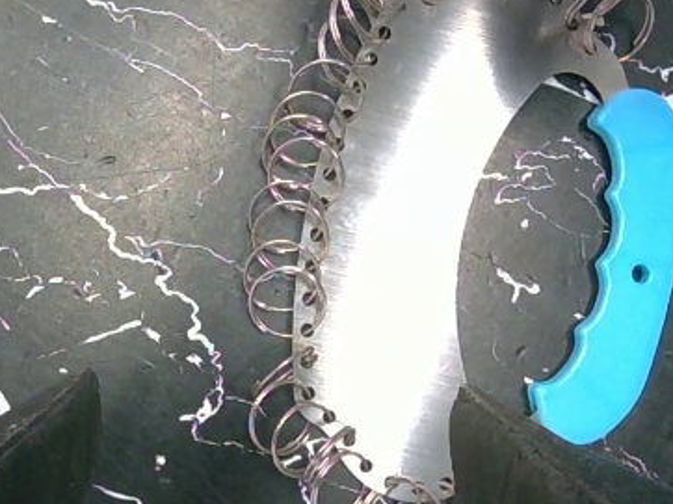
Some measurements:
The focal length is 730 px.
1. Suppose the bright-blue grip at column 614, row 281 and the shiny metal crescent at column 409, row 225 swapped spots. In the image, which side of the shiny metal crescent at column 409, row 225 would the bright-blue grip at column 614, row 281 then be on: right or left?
Left
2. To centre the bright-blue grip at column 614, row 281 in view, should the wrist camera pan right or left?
Right
